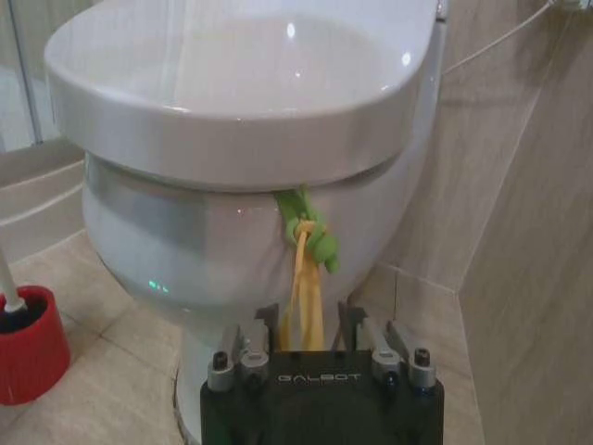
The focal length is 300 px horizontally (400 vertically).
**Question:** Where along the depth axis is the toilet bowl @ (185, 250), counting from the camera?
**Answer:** Estimated at 220mm.

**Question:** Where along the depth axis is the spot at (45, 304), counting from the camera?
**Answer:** Estimated at 535mm.

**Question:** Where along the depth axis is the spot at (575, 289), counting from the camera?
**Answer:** Estimated at 403mm.

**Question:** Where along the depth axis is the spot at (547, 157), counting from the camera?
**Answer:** Estimated at 551mm.

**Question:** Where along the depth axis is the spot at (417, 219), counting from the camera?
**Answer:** Estimated at 831mm.

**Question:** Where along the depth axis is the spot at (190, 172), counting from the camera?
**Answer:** Estimated at 188mm.

